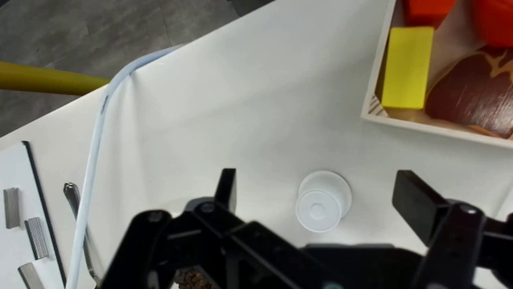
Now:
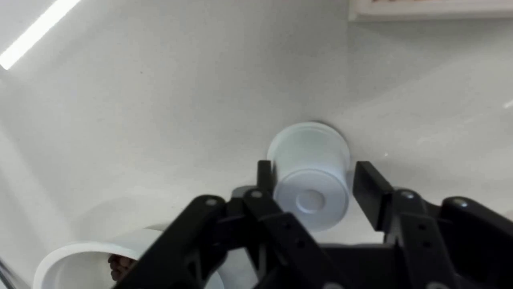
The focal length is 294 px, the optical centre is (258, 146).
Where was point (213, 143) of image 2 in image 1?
[267, 173]
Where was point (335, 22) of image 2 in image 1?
[356, 118]
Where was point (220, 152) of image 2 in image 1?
[270, 180]
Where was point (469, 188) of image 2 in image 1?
hidden
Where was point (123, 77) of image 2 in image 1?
[224, 122]
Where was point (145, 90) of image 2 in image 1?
[235, 132]
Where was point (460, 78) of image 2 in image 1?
[424, 165]
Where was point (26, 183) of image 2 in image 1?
[134, 174]
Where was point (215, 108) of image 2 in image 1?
[274, 151]
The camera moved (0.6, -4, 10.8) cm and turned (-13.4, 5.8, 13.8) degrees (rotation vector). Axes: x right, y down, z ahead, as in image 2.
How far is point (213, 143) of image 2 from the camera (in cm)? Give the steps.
Same point in image 1: (267, 173)
Lens distortion: small
Corrected for the turn = (267, 173) rotated by (13.4, -5.8, -13.8) degrees = (235, 105)
Parallax in y = 105 - 143 = -38 px
Pixels from centre = 105 - 146 = -41 px
Depth = (focal length * move down - pixels from centre * move ahead) / parallax = (294 * (-4) - (-41) * 10.8) / (-38) = (-1176 - (-442.8)) / (-38) = -733.2 / (-38) = 19.3 cm
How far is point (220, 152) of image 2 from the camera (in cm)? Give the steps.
Same point in image 1: (270, 180)
Lens distortion: small
Corrected for the turn = (270, 180) rotated by (13.4, -5.8, -13.8) degrees = (240, 111)
Parallax in y = 111 - 152 = -41 px
Pixels from centre = 111 - 146 = -35 px
Depth = (focal length * move down - pixels from centre * move ahead) / parallax = (294 * (-4) - (-35) * 10.8) / (-41) = (-1176 - (-378)) / (-41) = -798 / (-41) = 19.5 cm
